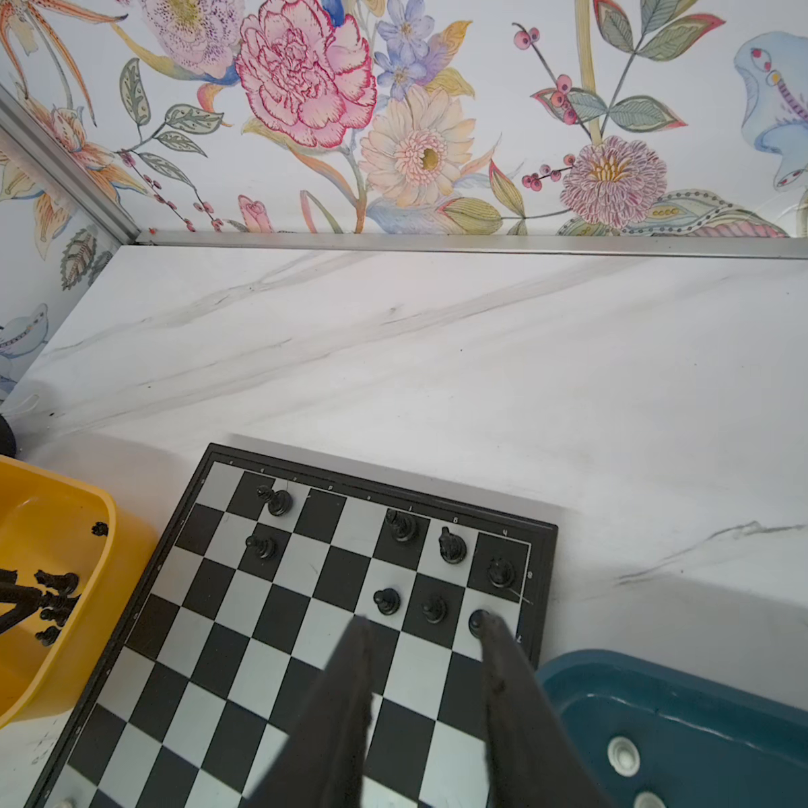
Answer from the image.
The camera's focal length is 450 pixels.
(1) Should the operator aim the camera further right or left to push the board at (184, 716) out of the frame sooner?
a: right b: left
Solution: a
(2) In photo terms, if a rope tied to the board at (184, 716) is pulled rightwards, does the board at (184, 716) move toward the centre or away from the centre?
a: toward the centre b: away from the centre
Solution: a
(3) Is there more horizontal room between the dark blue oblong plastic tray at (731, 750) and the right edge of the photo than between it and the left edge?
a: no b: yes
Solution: a
